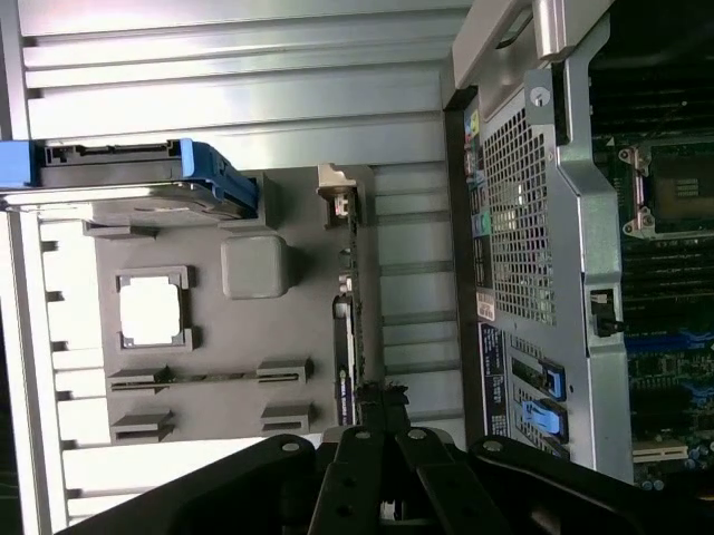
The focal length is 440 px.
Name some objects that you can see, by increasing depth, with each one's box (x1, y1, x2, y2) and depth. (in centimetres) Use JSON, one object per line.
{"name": "gray square block", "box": [221, 235, 290, 300], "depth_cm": 20.0}
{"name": "silver computer case", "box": [445, 0, 633, 481], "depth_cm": 20.2}
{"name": "green computer motherboard", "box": [595, 136, 714, 497], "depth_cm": 32.9}

